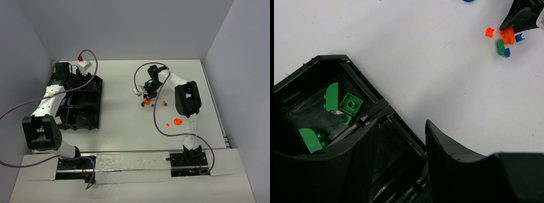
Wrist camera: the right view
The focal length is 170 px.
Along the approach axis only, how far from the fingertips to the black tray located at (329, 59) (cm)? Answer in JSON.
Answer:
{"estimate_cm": 13.0}
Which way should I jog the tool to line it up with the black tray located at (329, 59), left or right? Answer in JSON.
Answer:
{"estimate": "left"}
